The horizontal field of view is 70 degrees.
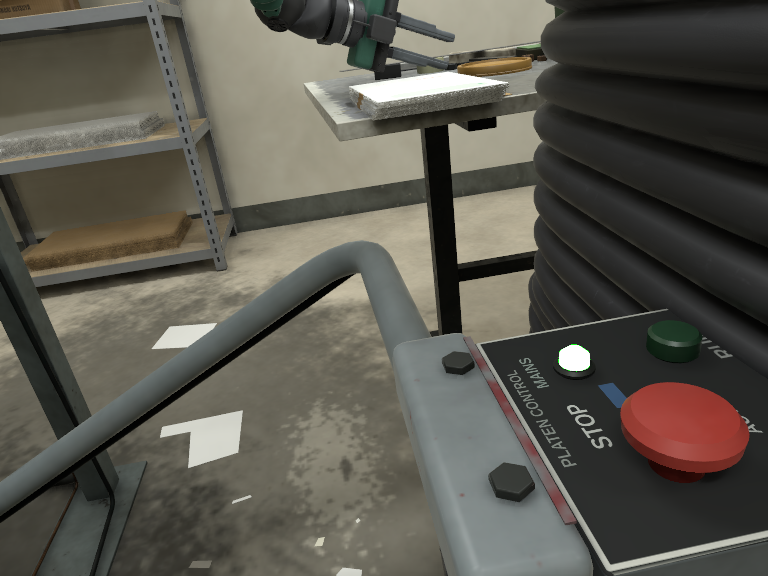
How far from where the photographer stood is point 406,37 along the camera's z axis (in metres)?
2.329

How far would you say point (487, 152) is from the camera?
2.585 m

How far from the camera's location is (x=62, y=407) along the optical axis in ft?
3.315

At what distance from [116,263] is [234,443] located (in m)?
1.192

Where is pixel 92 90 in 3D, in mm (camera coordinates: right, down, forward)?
(-1183, -801, 2243)

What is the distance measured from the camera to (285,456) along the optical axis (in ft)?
3.830

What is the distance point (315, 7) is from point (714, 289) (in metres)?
0.689

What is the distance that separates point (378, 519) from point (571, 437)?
861mm

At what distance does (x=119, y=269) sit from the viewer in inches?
82.91

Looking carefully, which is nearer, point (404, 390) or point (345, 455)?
point (404, 390)

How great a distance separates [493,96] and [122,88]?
2115 millimetres

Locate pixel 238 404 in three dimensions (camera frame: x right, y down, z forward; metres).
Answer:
(-0.357, 0.286, 1.355)

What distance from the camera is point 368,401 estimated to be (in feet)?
4.276

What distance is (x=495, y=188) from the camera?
266.2 cm

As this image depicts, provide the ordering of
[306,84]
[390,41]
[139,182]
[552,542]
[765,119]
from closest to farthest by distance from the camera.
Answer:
[552,542]
[765,119]
[390,41]
[306,84]
[139,182]

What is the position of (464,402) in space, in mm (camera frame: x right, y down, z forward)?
(33, 46, 224)

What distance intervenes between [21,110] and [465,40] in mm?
1852

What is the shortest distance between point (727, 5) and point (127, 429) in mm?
517

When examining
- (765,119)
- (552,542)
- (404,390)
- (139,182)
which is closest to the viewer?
(552,542)

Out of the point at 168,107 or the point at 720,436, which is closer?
the point at 720,436

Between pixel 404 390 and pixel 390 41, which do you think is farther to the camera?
pixel 390 41

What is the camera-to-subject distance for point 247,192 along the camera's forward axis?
250.2 centimetres

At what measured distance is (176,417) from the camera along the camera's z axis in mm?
1338
